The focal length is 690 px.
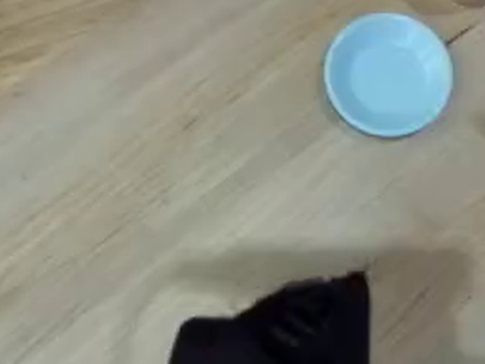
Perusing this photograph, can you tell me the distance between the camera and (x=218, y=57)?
447 mm

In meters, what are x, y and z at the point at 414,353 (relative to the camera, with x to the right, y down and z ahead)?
(0.101, 0.102, 0.395)

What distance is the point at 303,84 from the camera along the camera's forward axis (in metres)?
0.438

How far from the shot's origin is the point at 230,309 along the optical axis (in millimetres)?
412

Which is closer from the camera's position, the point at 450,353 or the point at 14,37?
the point at 450,353

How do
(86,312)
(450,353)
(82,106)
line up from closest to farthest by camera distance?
1. (450,353)
2. (86,312)
3. (82,106)

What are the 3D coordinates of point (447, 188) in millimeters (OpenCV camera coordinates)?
(127, 3, 415)

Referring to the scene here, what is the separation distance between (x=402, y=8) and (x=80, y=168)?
8.79 inches

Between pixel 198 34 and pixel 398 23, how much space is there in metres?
0.125

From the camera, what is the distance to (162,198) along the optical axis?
43.1cm

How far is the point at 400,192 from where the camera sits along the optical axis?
41.7 centimetres

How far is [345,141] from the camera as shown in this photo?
0.428 m

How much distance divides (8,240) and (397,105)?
0.245m

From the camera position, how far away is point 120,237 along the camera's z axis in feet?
1.406

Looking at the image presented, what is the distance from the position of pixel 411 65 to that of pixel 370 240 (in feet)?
0.372

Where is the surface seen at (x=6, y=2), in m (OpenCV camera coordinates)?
(-0.140, -0.108, 0.468)

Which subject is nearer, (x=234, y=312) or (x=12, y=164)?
(x=234, y=312)

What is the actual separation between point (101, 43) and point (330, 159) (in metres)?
0.158

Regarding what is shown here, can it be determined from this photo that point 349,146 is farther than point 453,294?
Yes

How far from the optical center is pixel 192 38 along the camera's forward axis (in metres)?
0.452

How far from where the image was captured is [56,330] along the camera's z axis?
420 mm

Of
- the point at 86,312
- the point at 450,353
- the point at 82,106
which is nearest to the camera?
the point at 450,353

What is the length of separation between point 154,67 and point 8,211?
0.121 meters
